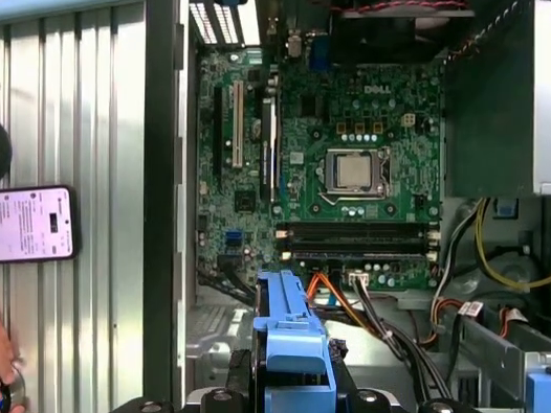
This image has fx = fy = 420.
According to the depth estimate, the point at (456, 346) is 35.9 centimeters from the camera.
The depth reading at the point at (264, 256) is 41.5 centimeters.
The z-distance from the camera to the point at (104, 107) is 43.9 centimeters.
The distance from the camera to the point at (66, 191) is 42.6 centimeters.
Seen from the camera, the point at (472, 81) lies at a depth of 37.1 centimeters.
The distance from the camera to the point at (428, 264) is 42.2 centimeters.
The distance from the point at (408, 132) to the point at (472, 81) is 7.5 centimeters.
